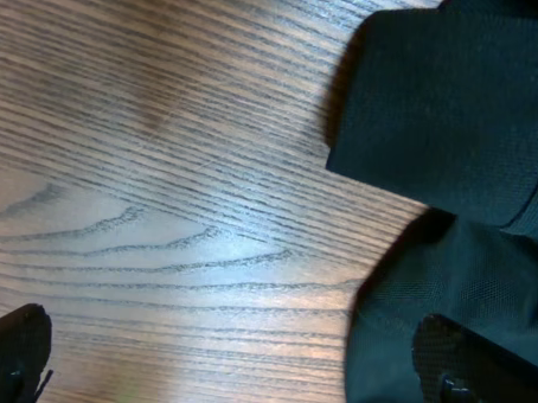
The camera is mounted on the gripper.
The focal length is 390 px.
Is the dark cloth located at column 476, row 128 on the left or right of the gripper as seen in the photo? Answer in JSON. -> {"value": "right"}
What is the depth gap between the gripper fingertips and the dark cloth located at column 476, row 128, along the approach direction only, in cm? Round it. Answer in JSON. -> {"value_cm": 4}
